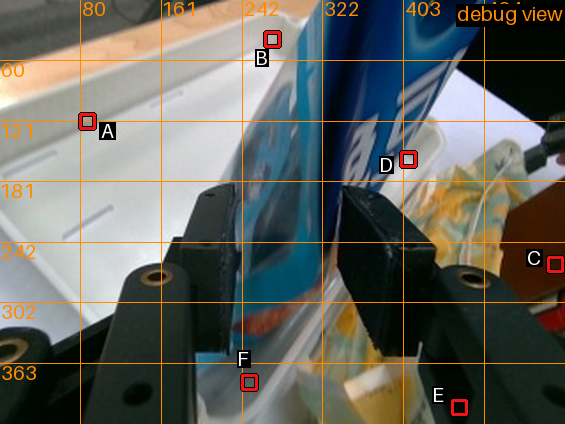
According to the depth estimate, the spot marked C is 25 cm from the camera.
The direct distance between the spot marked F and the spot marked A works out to 20 cm.
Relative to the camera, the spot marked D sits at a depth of 36 cm.
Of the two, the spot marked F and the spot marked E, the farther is the spot marked F.
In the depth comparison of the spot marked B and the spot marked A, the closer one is the spot marked A.
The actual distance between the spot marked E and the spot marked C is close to 23 cm.
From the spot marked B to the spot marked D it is 18 cm.
